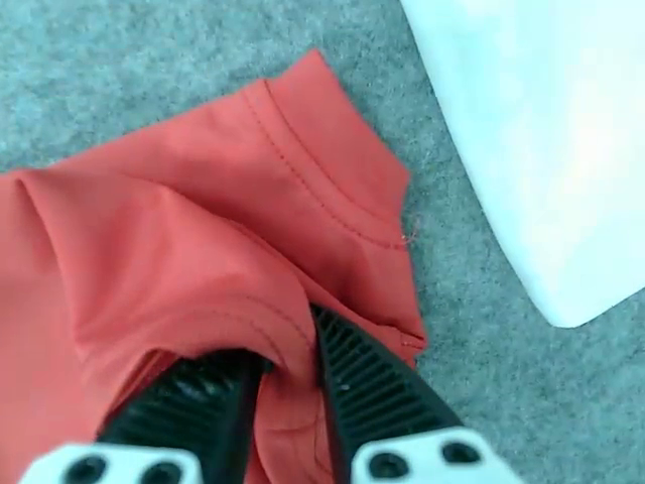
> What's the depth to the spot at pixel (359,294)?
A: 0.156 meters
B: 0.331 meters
A
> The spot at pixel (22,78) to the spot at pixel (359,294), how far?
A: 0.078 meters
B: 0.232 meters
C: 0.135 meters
C
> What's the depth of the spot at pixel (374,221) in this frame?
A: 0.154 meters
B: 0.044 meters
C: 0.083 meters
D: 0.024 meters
A
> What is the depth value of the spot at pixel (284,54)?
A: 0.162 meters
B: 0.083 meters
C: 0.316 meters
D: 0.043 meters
A
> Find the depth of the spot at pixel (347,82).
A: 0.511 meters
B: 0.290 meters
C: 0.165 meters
C
